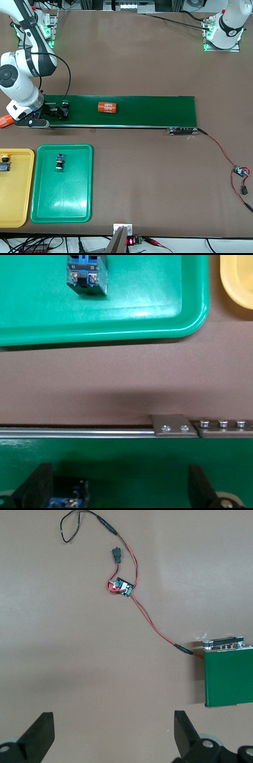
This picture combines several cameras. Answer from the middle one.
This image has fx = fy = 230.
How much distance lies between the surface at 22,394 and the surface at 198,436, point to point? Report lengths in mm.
190 mm
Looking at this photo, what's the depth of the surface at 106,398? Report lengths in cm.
24.8 cm
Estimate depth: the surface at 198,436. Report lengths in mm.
175 mm
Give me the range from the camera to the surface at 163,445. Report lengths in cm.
17.5 cm
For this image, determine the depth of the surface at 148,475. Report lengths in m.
0.178 m
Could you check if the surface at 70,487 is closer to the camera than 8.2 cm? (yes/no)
no
